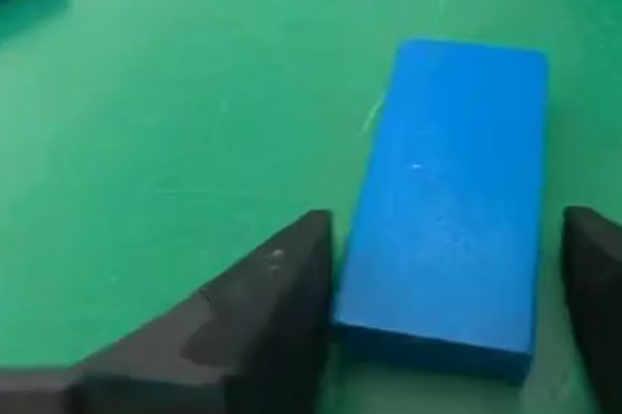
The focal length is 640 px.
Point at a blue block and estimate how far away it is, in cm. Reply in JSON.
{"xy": [440, 275], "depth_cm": 9.2}
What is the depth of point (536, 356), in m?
0.10
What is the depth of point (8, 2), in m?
0.16
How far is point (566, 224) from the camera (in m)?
0.10
